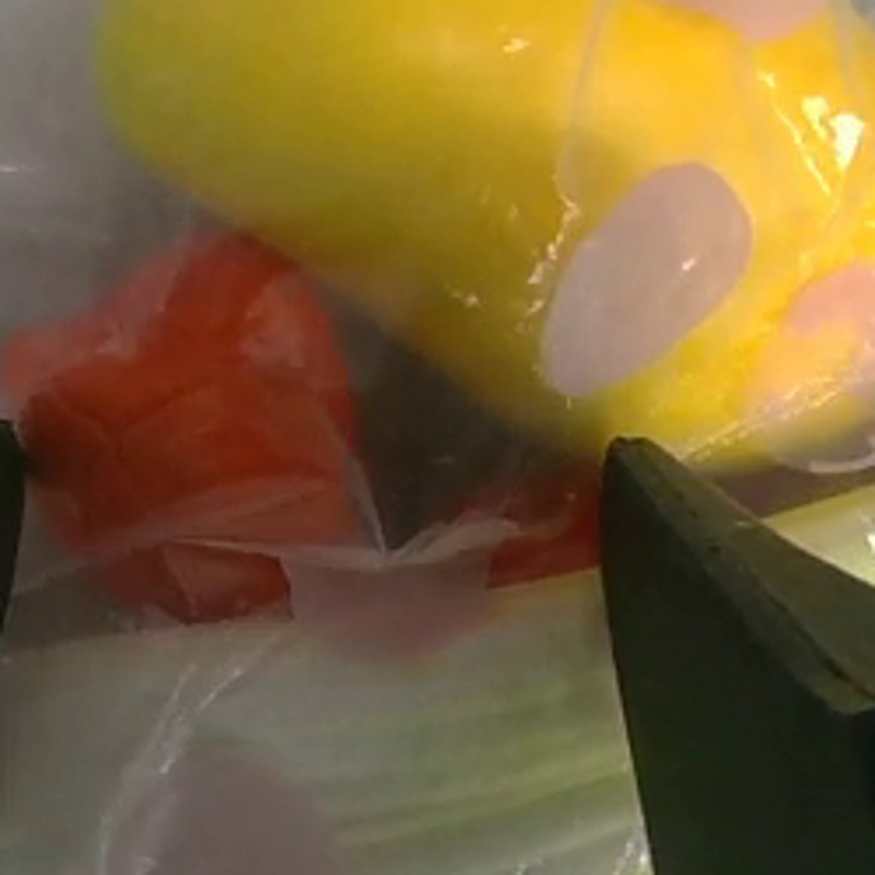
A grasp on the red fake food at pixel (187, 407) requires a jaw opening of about 3.5 cm.
